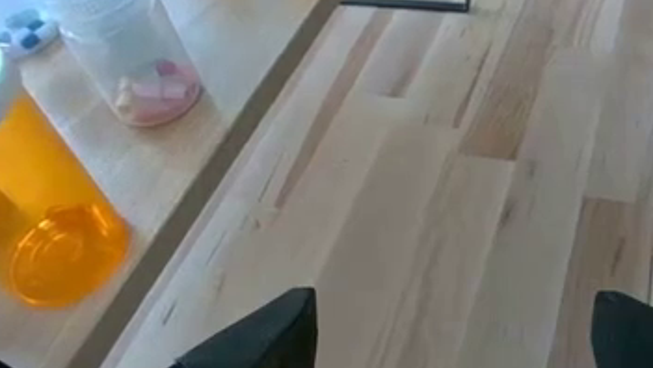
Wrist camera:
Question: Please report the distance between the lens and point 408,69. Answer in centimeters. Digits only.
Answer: 46.2

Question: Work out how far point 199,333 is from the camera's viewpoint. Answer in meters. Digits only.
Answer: 0.350

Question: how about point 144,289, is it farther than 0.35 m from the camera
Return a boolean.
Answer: False

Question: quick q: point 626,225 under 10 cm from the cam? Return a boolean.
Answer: False

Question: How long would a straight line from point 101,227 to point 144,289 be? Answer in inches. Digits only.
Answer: 0.9

